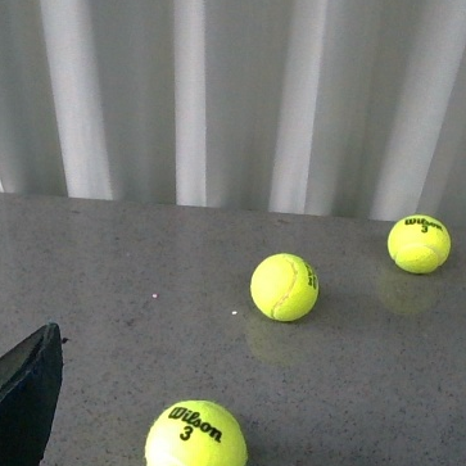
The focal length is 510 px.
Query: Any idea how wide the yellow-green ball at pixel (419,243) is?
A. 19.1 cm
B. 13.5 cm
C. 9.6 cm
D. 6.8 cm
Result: D
